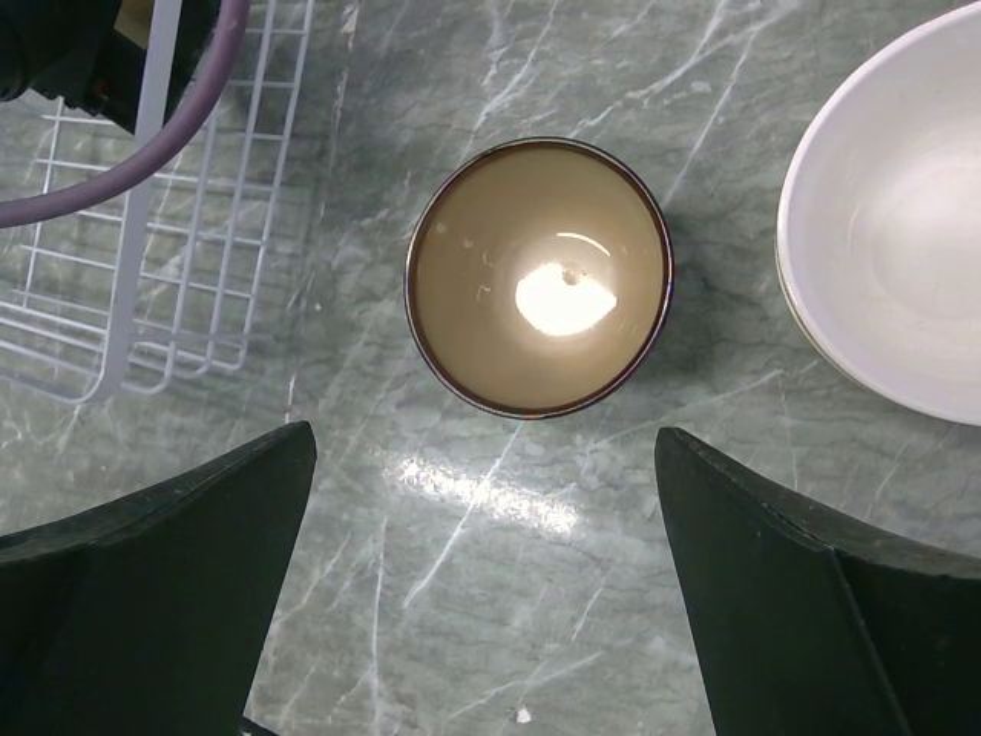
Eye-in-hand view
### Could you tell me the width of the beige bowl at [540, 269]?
110mm

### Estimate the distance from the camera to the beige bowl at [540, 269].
288mm

